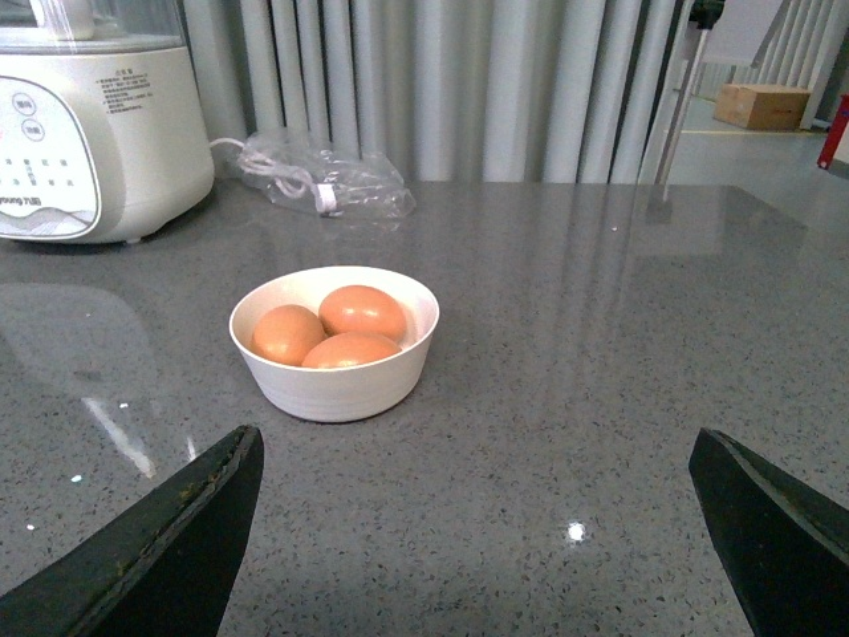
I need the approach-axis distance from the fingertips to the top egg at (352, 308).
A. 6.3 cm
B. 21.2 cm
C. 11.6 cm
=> B.
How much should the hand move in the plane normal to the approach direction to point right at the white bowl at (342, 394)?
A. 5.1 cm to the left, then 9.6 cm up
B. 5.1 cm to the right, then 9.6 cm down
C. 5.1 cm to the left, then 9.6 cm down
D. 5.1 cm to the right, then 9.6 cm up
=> C.
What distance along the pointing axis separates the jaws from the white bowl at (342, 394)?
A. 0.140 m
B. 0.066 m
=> A.
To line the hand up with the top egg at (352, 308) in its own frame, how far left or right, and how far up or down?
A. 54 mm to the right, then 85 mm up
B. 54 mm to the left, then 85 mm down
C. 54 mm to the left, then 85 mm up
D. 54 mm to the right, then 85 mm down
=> B.
